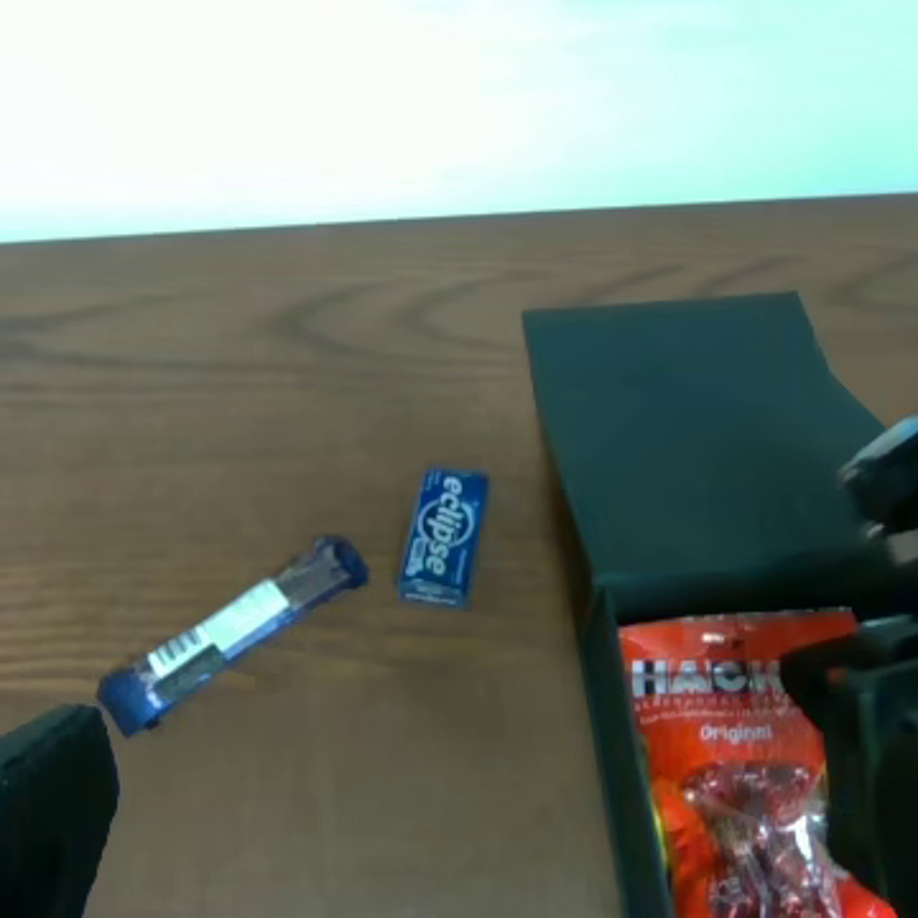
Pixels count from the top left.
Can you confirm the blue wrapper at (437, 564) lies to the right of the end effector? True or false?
False

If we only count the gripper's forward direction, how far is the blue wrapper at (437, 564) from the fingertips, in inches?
12.2 inches

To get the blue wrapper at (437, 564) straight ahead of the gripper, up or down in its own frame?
Down

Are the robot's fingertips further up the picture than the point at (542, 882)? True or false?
True

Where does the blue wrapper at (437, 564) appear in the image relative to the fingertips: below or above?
Above

